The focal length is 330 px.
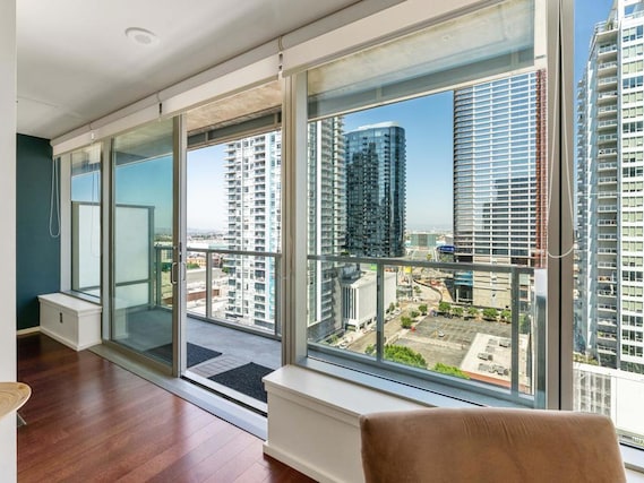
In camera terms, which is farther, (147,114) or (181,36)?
(147,114)

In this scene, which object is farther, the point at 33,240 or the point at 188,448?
the point at 33,240

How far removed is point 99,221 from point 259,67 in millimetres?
2826

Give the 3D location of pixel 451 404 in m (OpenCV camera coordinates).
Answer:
(0.61, 0.78, 1.61)

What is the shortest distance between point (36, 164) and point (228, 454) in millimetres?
4181

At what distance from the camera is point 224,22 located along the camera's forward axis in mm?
1837

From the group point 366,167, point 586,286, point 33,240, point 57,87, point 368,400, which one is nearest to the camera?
point 586,286

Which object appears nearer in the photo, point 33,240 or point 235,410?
point 235,410

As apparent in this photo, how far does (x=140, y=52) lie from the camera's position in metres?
2.15

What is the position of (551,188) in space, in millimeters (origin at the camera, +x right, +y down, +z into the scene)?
(931, -216, 1389)

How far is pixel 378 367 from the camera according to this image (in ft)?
6.39

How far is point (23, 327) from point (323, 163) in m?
4.25

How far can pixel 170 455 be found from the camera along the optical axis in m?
1.80

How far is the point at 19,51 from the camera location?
2.11m

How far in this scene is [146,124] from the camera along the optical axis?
2950 mm

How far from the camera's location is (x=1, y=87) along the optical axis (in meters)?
1.20

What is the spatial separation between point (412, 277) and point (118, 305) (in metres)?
3.07

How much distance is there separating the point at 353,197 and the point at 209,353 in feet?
7.79

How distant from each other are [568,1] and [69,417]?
3.48 metres

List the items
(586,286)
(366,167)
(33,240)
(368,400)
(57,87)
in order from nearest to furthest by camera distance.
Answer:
(586,286), (368,400), (366,167), (57,87), (33,240)

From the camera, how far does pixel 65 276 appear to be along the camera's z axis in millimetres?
4142

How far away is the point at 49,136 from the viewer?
12.9 ft

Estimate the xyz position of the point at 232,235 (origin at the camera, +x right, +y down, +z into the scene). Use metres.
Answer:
(-1.19, -0.07, 4.33)
